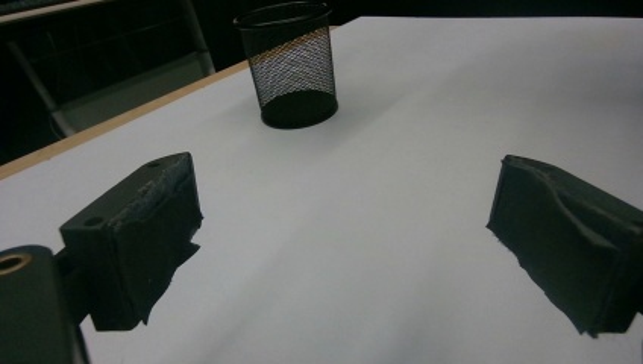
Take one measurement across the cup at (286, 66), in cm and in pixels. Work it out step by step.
Physical size ~ 7.7 cm
Edges: (251, 74), (331, 56)
Apparent size = sqrt((331 - 251)**2 + (74 - 56)**2) = 82 px
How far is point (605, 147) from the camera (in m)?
0.24
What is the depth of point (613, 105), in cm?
28.7
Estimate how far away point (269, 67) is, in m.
0.30
